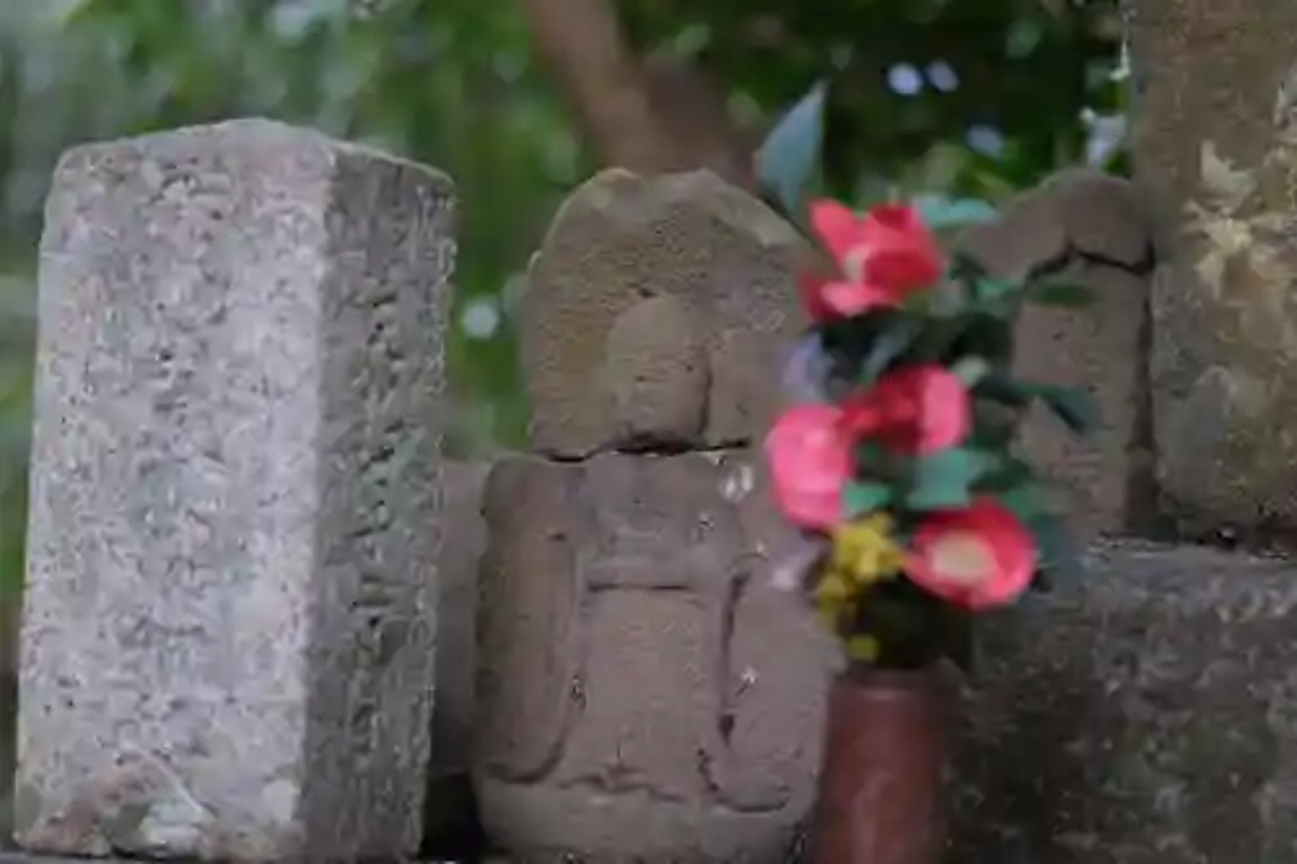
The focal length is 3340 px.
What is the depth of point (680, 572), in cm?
232.5
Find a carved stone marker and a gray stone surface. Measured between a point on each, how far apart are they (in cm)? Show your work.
Carved stone marker: pixel (1085, 338), depth ≈ 238.1 cm
Gray stone surface: pixel (234, 499), depth ≈ 217.8 cm
Gap across the image ≈ 59.2 cm
Depth gap = 238.1 - 217.8 = 20.3 cm
Distance = sqrt(gap across the image^2 + depth gap^2) = sqrt(59.2^2 + 20.3^2) = 62.6 cm
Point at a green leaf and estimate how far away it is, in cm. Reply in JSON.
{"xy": [795, 149], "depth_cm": 214.9}
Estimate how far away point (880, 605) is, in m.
2.042
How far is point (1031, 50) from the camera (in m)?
3.156
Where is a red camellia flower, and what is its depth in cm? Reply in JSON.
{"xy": [872, 258], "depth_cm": 203.4}
